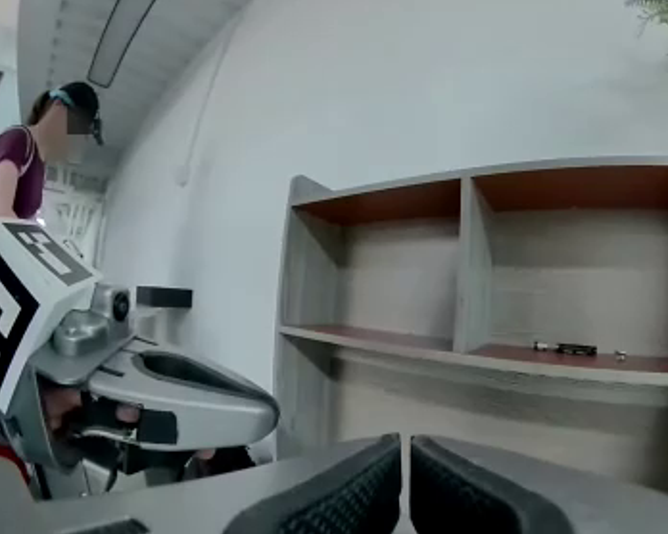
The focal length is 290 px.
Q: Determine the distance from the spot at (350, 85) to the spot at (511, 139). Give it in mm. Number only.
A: 484
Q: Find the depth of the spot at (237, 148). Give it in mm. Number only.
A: 1104
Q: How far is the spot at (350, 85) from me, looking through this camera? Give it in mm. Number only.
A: 725
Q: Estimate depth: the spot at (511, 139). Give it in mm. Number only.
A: 418
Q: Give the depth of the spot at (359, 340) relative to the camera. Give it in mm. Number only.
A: 403
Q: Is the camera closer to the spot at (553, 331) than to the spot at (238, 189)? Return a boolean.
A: true
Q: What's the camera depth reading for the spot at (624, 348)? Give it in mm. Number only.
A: 258
